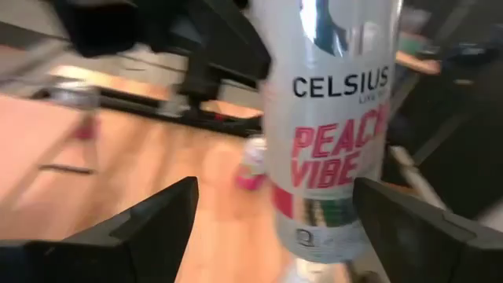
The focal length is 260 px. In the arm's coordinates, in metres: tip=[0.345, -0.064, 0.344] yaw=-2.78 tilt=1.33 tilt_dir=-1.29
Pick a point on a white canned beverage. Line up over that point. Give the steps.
White canned beverage: pixel (328, 38)
Where the gripper would land: below the picture
Gap right in the picture ≈ -0.002 m
Gap up in the picture ≈ 0.015 m
Picture right, in the arm's axes = (cos(yaw), sin(yaw)) = (cos(-2.78), sin(-2.78)) = (-0.935, -0.354)
Picture up, in the arm's axes = (-sin(yaw), cos(yaw)) = (0.354, -0.935)
Move = gap right × picture right + gap up × picture up = -0.002 × (-0.935, -0.354) + 0.015 × (0.354, -0.935) = (0.007, -0.013) m
Target = tip + move = (0.345, -0.064) + (0.007, -0.013) = (0.352, -0.077) m
Length of the move = √(0.007² + (-0.013)²) = 0.015 m
Lined up before the move (within 0.02 m)? 0.015 < 0.02, so yes
